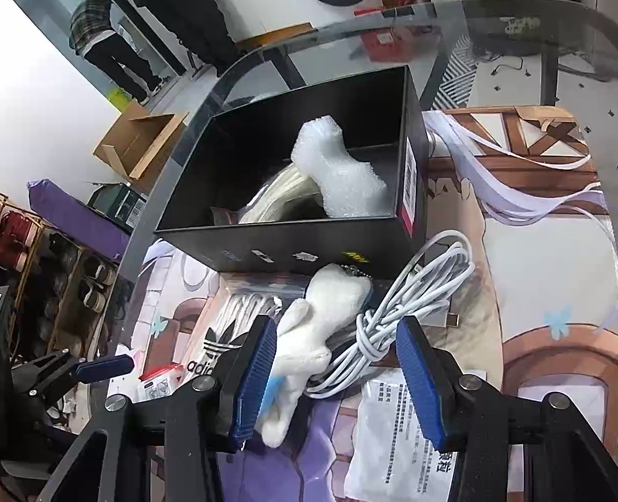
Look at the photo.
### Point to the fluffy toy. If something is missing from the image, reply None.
[317, 327]

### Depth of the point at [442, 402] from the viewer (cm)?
6.7cm

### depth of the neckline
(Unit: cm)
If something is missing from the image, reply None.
None

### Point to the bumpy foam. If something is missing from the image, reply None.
[339, 179]

